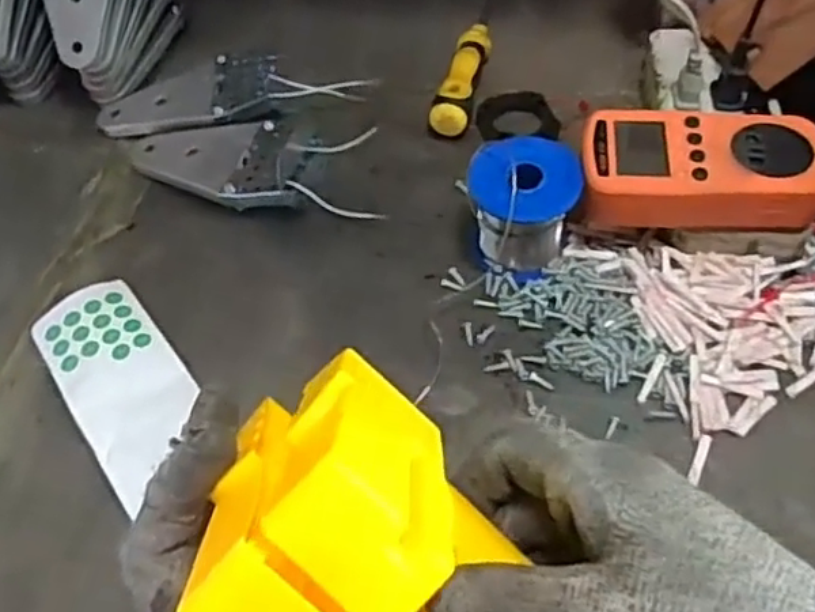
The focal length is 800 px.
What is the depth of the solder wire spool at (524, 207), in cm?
46.9
